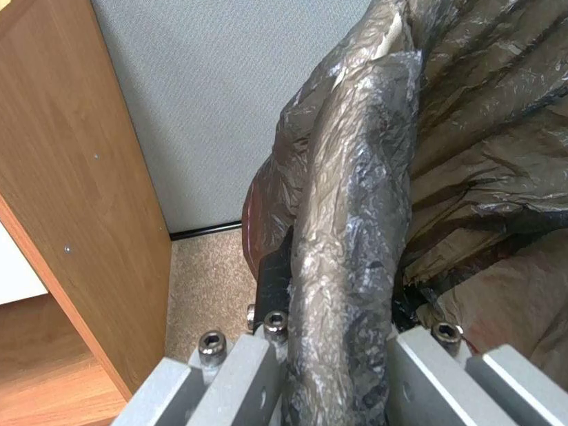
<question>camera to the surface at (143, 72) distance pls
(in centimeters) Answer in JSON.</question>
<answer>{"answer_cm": 47.4}</answer>
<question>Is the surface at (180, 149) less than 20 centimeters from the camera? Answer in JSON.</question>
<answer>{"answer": false}</answer>
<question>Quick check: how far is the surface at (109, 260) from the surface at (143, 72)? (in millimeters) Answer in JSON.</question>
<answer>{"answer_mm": 210}</answer>
